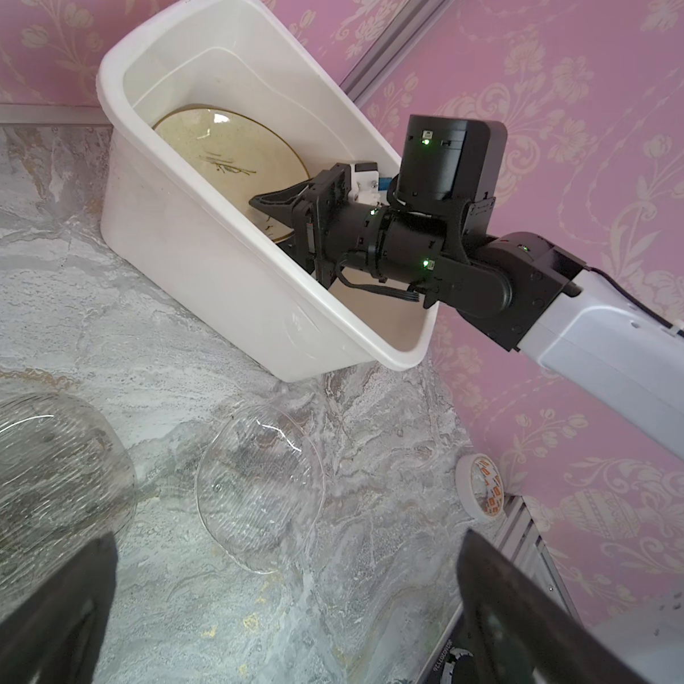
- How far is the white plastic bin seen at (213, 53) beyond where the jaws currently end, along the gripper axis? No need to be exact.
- around 40 cm
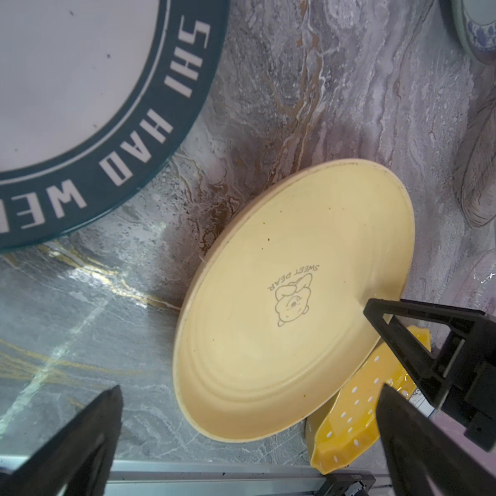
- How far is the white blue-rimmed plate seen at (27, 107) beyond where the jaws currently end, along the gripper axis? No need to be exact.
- around 5 cm
